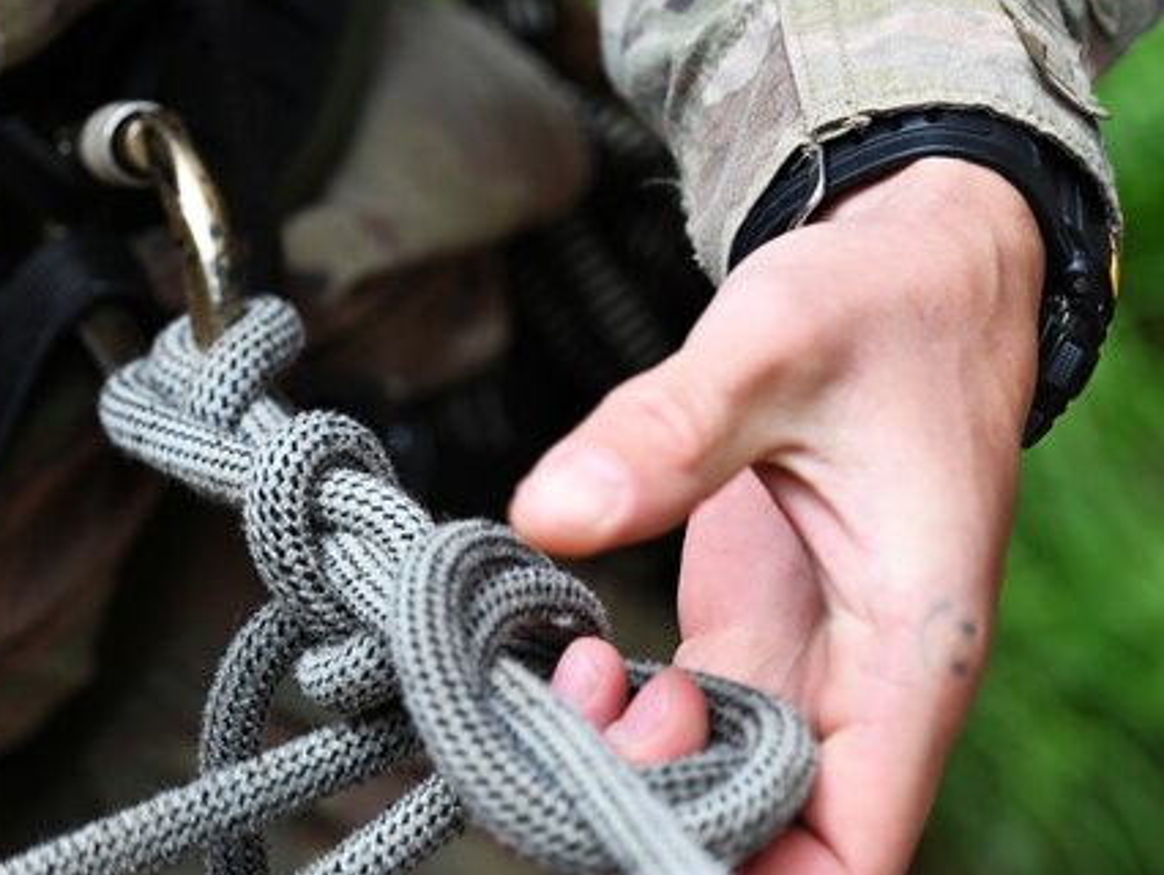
The distance between the lens and the watch at (1036, 184) is 559 millimetres.
The camera is separated from pixel (315, 646) by 560 millimetres.
Measured from the camera, pixel (56, 206) is 695 millimetres away.
